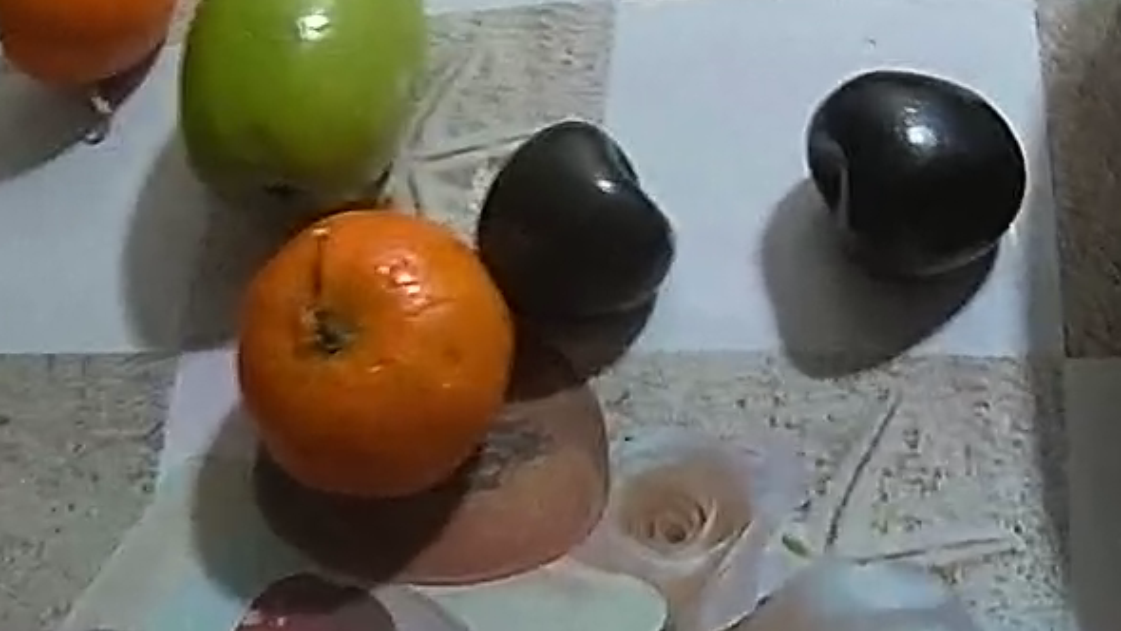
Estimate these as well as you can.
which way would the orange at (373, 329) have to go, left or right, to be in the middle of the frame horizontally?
Right
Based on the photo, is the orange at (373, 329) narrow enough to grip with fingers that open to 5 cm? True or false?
True
